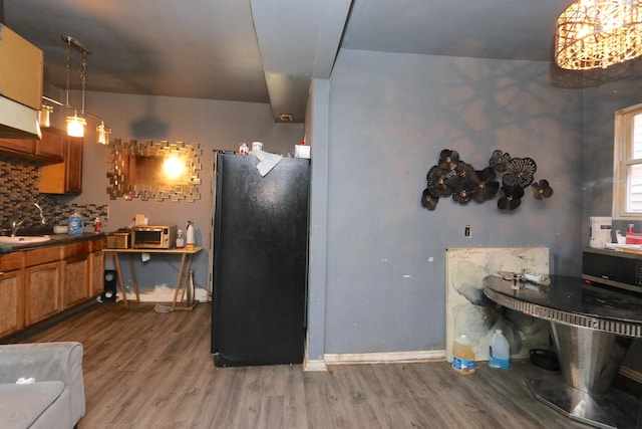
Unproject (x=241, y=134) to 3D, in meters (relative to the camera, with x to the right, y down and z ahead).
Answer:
(-1.14, -1.15, 4.15)

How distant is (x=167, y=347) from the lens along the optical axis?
2732 millimetres

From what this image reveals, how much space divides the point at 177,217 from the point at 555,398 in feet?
14.3

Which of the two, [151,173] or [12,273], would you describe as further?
[151,173]

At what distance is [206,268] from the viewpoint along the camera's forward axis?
4090 mm

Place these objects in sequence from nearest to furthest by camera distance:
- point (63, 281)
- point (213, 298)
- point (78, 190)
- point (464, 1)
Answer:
point (464, 1) → point (213, 298) → point (63, 281) → point (78, 190)

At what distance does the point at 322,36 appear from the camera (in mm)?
1930

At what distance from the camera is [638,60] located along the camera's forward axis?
2305 mm

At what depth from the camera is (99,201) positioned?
395 cm

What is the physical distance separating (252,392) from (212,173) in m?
2.88

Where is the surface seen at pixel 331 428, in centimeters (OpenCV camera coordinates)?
(6, 129, 175)

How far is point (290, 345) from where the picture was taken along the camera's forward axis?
247 cm

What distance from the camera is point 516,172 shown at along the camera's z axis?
8.53ft

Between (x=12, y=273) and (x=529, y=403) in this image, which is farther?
(x=12, y=273)

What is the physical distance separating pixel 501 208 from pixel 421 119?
109 cm

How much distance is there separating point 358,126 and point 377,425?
7.29 feet

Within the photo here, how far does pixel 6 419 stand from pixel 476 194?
318cm

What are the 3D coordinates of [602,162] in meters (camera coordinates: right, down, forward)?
(2.55, -0.47, 2.62)

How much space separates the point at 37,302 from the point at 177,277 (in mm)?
1421

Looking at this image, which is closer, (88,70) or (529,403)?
(529,403)

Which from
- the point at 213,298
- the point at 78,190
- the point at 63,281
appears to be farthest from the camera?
the point at 78,190

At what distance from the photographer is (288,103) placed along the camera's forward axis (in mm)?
3367

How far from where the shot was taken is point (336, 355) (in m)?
2.52
